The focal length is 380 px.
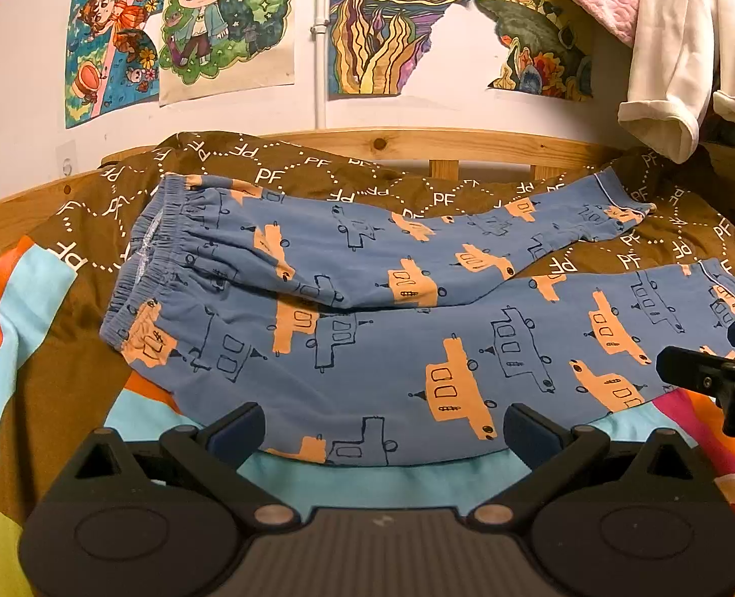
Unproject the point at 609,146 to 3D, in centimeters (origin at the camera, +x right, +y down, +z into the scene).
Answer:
(50.6, -33.1, 62.3)

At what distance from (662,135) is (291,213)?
550 millimetres

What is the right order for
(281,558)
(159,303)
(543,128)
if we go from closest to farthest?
(281,558)
(159,303)
(543,128)

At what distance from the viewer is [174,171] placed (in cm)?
35.1

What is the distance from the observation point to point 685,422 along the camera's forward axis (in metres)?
0.199

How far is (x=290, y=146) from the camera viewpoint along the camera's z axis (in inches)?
19.30

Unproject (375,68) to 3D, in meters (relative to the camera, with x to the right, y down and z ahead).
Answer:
(0.009, -0.401, 0.562)

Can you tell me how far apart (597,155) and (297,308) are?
61.7 centimetres

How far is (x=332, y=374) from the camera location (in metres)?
0.276

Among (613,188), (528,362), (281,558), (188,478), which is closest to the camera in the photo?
(281,558)

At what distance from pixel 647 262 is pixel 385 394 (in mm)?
360

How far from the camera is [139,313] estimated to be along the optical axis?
22.7cm

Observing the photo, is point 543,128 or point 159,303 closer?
point 159,303

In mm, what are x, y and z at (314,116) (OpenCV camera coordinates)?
(-95, -317, 590)

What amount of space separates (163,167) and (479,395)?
0.389m

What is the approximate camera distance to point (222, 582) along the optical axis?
3.9 centimetres

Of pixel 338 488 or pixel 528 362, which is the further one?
pixel 528 362

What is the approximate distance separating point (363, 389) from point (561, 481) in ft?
0.685

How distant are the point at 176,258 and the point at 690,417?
44.2 cm

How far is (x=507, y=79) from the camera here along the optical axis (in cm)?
57.8

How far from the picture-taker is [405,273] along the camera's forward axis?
363mm

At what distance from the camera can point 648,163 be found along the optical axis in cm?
46.2

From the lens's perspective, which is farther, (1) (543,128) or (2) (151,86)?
(1) (543,128)
